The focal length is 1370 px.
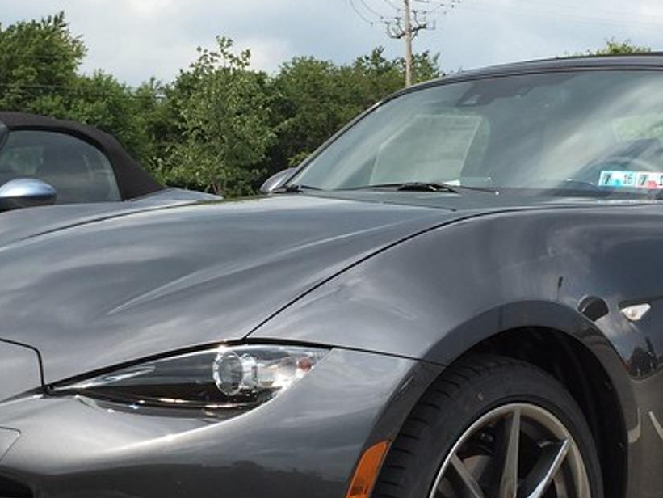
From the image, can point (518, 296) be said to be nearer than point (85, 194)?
Yes

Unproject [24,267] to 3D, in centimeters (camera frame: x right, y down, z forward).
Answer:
(-66, 4, 295)

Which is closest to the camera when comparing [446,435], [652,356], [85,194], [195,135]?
[446,435]

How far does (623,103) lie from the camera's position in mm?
3688

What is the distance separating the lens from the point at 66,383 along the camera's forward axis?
7.92 ft

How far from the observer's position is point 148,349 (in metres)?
2.43

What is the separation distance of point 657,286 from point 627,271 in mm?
98

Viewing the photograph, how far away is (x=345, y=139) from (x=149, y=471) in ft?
7.23

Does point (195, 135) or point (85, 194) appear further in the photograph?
point (195, 135)

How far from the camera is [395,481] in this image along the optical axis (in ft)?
8.02

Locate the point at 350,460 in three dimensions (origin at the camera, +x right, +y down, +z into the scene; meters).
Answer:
(0.03, 0.36, 2.35)

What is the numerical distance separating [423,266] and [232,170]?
57870 millimetres

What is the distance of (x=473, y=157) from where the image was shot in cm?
374

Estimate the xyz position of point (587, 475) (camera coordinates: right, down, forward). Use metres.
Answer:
(0.53, 0.47, 2.83)

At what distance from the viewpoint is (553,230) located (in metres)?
2.91

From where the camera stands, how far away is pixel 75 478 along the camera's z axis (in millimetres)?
2270

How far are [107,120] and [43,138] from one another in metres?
65.6

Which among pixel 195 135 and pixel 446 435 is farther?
pixel 195 135

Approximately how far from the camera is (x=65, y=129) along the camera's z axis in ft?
21.2

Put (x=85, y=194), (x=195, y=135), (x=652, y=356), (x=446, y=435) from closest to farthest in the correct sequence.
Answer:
(x=446, y=435), (x=652, y=356), (x=85, y=194), (x=195, y=135)

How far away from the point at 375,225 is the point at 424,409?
0.48 meters

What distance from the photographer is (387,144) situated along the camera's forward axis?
13.4ft

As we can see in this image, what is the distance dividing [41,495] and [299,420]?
1.48 feet
